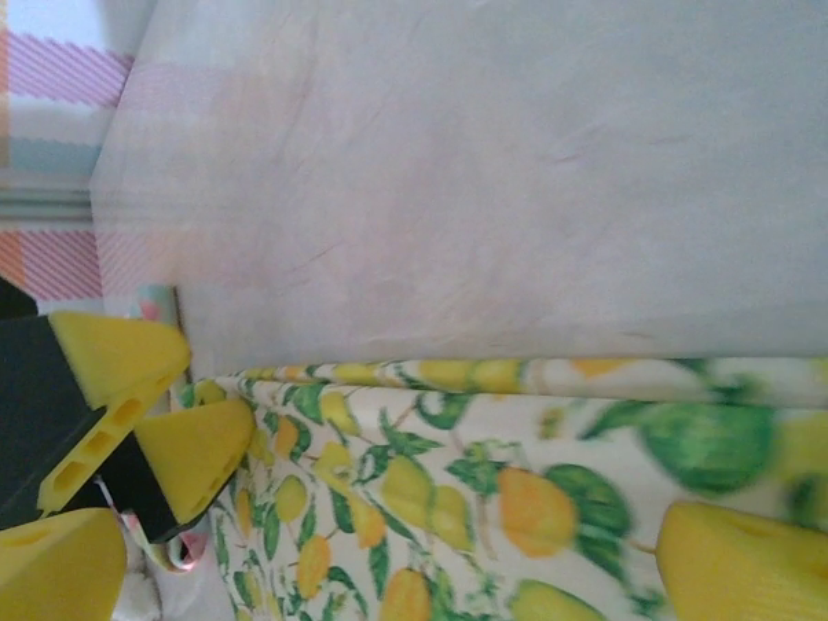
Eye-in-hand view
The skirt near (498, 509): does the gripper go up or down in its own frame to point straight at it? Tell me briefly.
Shift down.
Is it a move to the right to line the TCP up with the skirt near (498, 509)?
yes
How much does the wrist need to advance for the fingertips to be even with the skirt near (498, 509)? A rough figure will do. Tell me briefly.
That'd be 3 centimetres.
